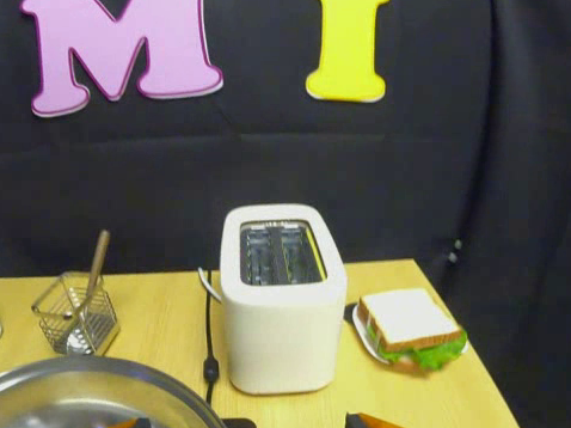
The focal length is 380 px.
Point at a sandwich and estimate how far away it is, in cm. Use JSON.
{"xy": [413, 335], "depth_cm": 42.8}
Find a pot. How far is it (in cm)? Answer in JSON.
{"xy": [79, 392], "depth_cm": 31.3}
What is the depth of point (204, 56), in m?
0.628
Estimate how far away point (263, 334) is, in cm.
37.0
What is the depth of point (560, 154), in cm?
57.9
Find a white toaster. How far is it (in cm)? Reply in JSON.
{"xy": [281, 263], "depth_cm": 41.0}
